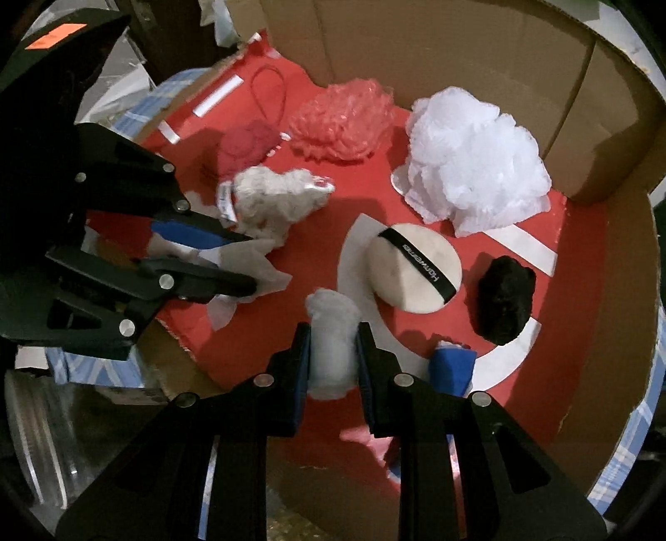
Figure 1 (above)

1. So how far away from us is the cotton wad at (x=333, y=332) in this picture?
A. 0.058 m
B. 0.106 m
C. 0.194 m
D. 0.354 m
B.
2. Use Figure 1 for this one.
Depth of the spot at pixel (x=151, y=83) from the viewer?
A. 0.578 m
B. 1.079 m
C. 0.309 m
A.
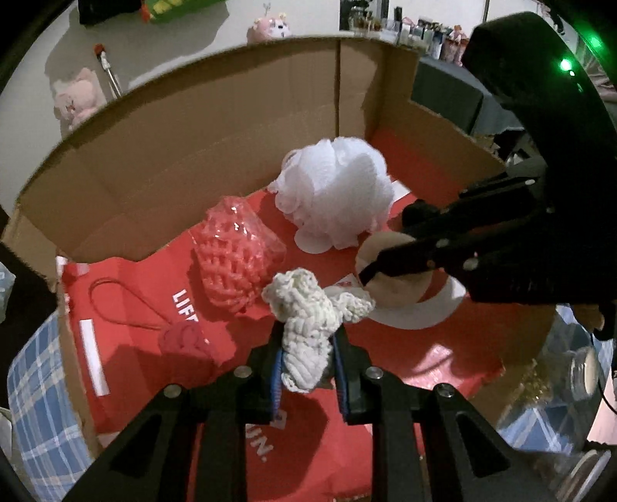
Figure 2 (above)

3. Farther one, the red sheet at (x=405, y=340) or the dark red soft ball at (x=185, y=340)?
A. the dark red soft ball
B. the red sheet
B.
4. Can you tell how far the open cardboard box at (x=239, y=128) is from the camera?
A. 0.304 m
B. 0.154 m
B.
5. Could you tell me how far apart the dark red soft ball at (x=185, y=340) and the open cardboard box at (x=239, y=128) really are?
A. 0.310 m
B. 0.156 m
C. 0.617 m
B.
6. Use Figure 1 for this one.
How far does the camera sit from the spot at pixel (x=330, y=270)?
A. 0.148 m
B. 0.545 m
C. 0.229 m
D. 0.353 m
A.
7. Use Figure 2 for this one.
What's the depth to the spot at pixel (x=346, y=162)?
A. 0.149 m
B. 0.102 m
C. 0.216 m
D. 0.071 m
A.
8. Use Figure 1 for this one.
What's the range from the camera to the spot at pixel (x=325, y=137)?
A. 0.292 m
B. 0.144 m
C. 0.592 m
B.
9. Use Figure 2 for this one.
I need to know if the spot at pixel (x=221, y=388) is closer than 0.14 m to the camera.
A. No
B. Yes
B.
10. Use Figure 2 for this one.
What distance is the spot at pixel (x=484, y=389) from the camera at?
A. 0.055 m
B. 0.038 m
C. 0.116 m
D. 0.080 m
C.
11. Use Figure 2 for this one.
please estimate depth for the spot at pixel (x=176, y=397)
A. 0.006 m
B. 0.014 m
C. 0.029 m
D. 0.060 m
D.
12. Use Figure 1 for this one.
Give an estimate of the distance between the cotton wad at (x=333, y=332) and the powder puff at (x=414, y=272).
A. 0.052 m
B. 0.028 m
A.
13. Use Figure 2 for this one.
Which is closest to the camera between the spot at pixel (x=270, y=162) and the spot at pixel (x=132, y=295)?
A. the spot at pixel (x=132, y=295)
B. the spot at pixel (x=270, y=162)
A.
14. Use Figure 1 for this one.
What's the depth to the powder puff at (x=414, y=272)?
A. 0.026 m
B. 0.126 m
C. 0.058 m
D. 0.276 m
B.
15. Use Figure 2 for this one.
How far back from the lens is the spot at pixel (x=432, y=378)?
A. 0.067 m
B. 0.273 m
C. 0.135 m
C.
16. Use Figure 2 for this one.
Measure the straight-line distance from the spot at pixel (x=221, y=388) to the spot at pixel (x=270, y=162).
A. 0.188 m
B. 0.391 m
A.
